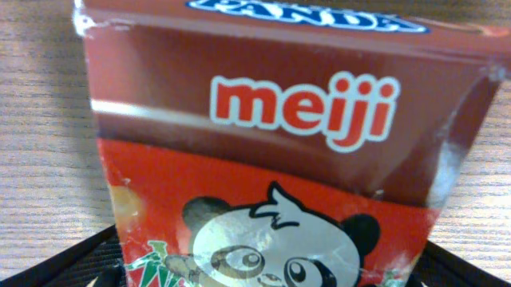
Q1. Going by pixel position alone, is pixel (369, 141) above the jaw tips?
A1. Yes.

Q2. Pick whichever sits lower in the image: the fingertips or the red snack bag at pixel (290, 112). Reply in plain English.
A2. The fingertips are lower in the image.

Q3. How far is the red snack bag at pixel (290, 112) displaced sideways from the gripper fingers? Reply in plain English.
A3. Taken left-right from the claw, the red snack bag is located 0.7cm right.

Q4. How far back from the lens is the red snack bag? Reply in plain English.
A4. In camera coordinates, the red snack bag has a depth of 4.7cm.

